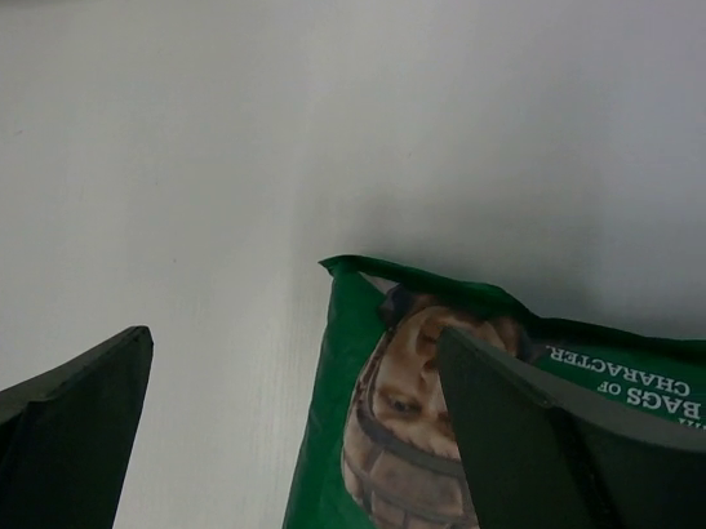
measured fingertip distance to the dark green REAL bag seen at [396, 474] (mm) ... 104
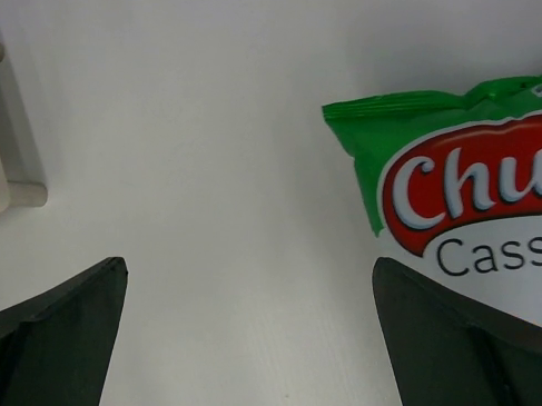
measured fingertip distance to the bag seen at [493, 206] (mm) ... 130
